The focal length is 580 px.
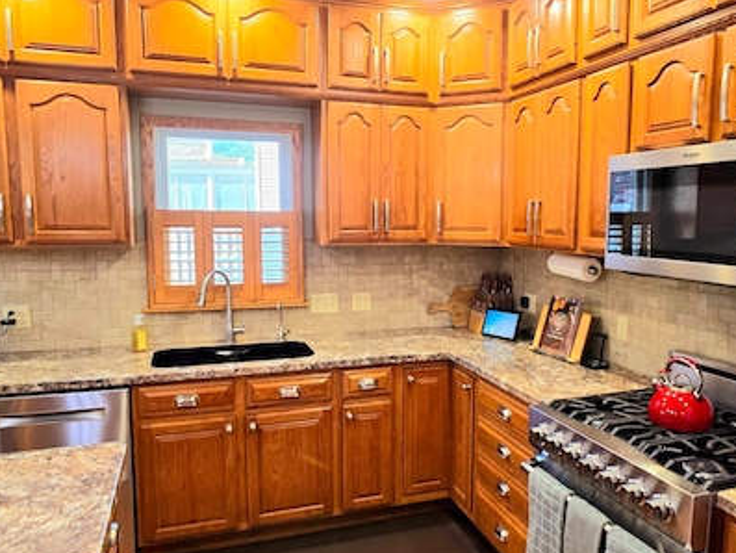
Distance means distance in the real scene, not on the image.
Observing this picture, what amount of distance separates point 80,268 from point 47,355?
0.46 m

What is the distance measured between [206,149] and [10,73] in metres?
0.91

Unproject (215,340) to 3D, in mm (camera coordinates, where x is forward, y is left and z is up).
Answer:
(3238, 830, -352)

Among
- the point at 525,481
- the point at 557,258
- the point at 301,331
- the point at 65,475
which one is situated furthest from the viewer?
the point at 301,331

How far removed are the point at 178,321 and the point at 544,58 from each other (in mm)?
2269

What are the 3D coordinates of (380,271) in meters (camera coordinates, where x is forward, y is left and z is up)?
(3.49, -0.08, 0.03)

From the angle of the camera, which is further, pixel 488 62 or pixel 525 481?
pixel 488 62

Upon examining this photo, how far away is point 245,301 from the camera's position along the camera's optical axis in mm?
3275

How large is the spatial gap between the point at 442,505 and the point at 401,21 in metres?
2.59

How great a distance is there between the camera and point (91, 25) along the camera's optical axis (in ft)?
8.77

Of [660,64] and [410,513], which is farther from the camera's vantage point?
[410,513]

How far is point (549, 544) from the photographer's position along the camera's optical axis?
1.94 metres

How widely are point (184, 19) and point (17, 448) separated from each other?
2.02m

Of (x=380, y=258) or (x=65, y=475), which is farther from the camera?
(x=380, y=258)

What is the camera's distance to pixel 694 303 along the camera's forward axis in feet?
7.30

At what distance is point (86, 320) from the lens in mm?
3067

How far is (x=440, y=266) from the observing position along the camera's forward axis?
11.7 feet

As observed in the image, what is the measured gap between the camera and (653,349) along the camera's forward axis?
2.43 m

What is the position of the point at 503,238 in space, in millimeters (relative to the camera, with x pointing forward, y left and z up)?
(3017, -707, 197)

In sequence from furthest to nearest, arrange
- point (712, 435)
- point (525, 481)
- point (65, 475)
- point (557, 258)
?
1. point (557, 258)
2. point (525, 481)
3. point (712, 435)
4. point (65, 475)

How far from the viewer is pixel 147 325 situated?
314 centimetres

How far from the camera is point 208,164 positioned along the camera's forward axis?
3.20 meters

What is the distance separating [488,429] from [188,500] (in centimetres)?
141
